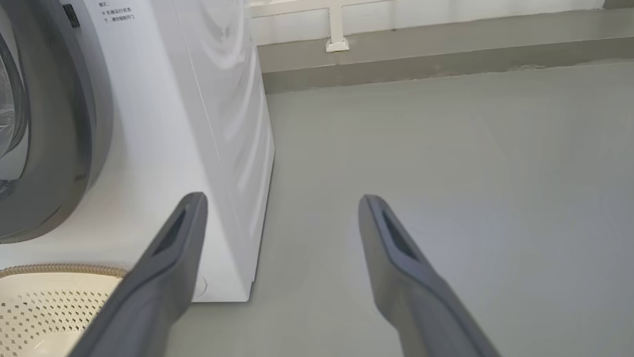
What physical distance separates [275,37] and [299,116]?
1.017 feet

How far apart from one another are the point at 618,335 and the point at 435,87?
75.1cm

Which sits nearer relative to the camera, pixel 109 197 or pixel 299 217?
pixel 109 197

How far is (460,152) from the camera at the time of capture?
0.847 meters

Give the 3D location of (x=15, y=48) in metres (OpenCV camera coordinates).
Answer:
(-0.251, -0.107, 0.279)

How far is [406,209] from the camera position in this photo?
0.723 meters

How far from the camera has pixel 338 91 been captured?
1166mm

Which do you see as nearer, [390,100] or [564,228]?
[564,228]

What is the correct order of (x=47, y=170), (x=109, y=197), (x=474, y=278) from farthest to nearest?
(x=474, y=278), (x=109, y=197), (x=47, y=170)

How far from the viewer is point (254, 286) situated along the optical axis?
0.615 metres

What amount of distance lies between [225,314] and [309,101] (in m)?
0.718

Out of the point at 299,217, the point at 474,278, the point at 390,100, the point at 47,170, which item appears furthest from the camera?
the point at 390,100

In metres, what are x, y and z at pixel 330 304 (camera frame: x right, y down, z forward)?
(0.019, 0.183, 0.583)

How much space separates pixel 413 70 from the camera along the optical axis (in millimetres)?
1126

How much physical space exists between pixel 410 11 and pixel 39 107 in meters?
1.126

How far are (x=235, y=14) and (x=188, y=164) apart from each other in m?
0.285

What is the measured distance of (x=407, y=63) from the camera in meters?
1.110

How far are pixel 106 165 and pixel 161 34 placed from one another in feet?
0.582

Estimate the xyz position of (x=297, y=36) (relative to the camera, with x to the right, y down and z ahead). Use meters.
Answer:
(-0.059, -0.454, 1.184)

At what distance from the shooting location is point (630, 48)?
1049 millimetres

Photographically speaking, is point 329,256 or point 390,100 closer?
point 329,256

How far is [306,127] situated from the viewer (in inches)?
39.79

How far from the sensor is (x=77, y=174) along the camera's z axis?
35.9cm
